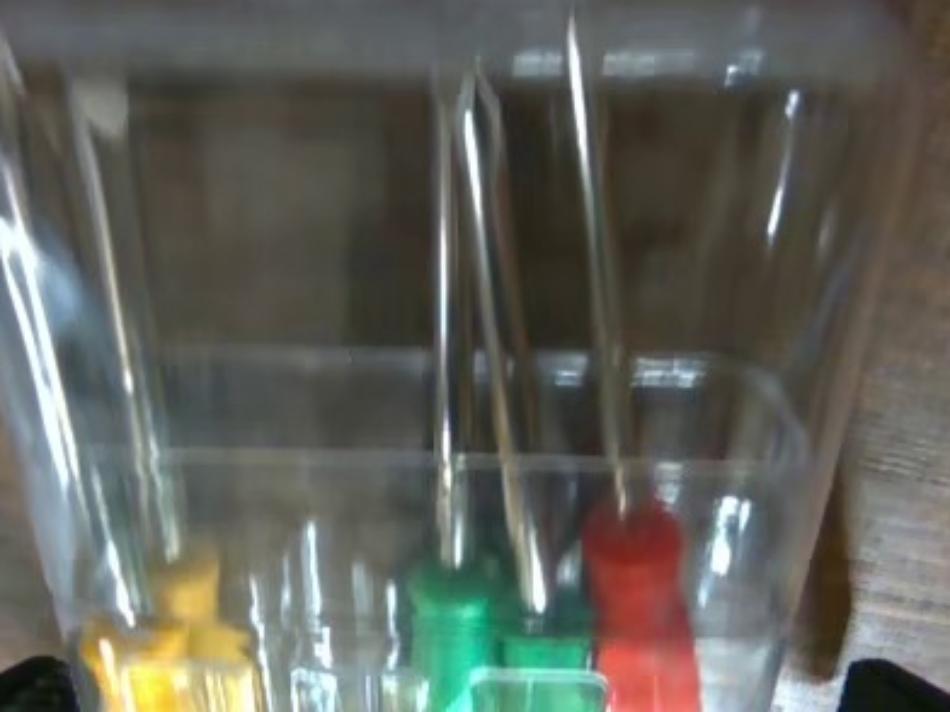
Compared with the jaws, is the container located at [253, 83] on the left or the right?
left
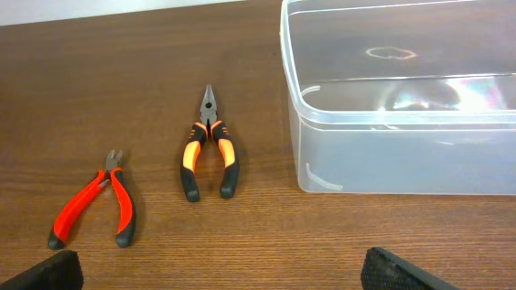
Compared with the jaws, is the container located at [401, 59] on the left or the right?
right
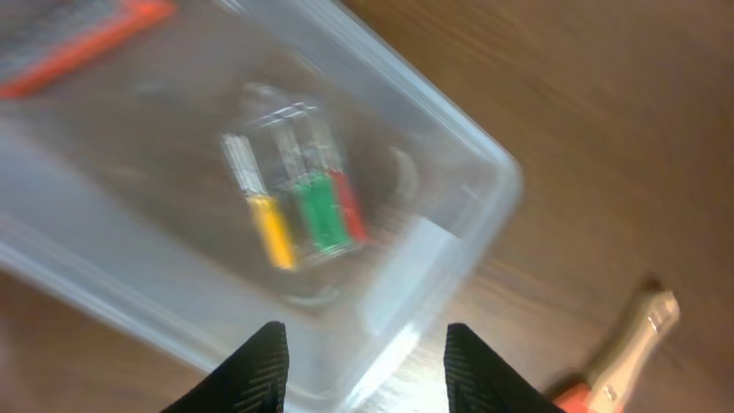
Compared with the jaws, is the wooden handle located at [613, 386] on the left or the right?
right
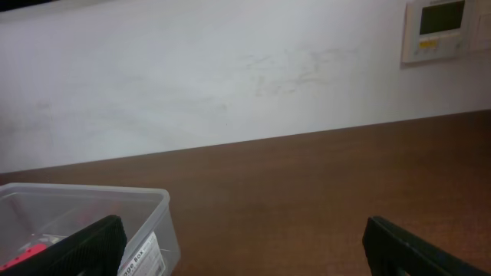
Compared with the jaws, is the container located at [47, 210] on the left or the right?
left
